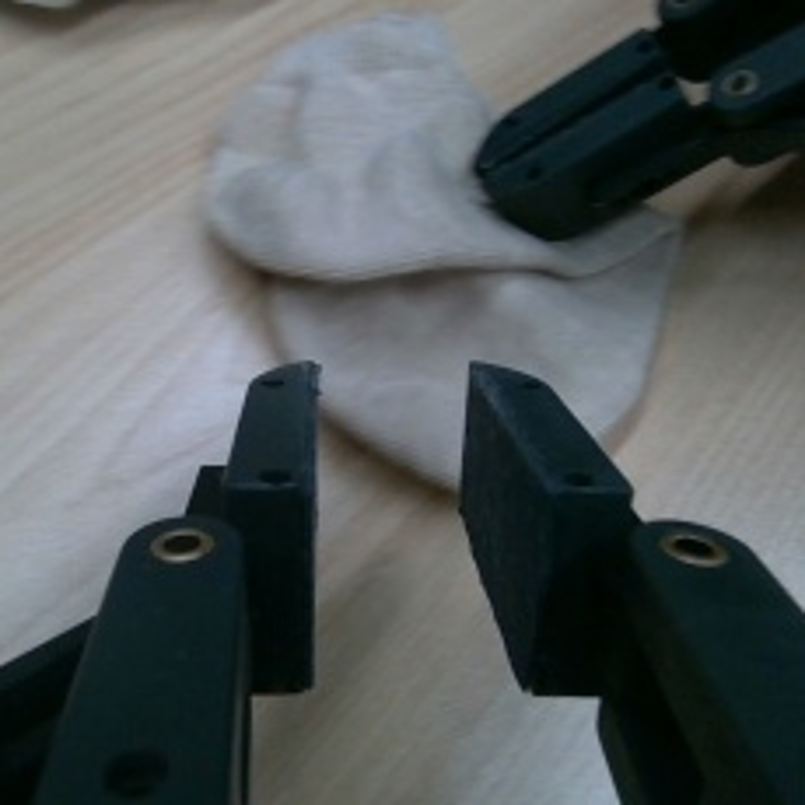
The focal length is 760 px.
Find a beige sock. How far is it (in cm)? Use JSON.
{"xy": [418, 288], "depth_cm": 14.8}
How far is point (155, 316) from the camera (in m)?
0.154
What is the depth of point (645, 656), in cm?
6.8
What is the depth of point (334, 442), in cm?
14.2
